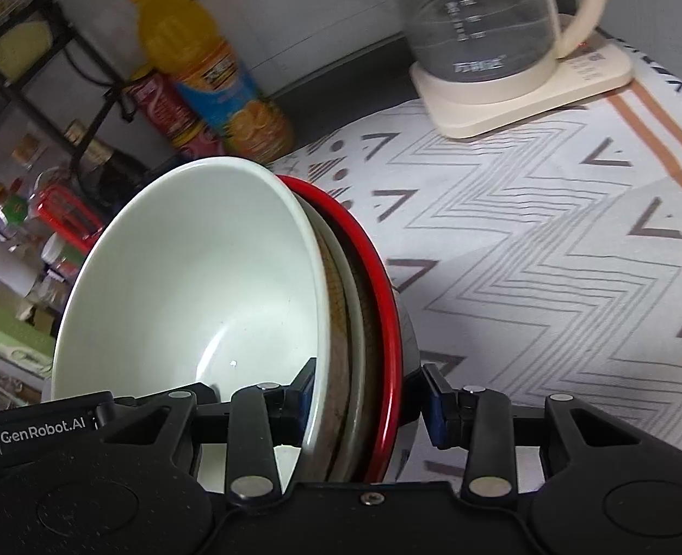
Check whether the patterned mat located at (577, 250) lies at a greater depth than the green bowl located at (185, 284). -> yes
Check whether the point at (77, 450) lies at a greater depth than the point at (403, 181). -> no
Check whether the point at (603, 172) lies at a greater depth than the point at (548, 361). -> yes
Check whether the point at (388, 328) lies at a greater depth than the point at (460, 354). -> no
